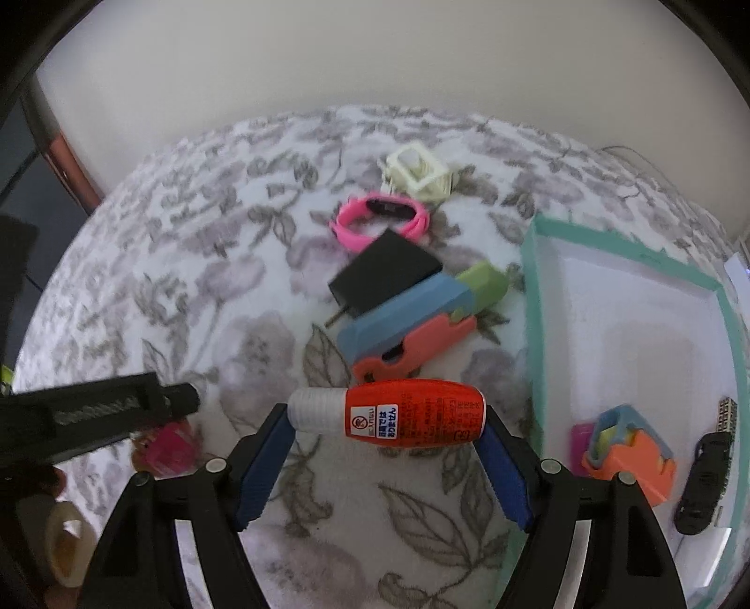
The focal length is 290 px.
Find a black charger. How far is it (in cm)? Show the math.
Pixel: (385, 276)
Edges: (333, 295), (421, 246)
Apparent size = sqrt((421 - 333)^2 + (295 - 246)^2) = 101 px
Real size ≈ 5.4 cm
Distance from the camera = focal length * real size / apparent size = 290 * 5.4 / 101 = 15.5 cm
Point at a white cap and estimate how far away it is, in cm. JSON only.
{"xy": [318, 411], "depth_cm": 10.4}
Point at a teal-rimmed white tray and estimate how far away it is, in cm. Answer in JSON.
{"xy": [535, 327], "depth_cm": 13.6}
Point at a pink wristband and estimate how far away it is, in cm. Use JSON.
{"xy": [380, 217], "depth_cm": 20.7}
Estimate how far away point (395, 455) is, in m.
0.13
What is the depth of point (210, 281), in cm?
19.9
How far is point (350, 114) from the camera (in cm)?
31.3
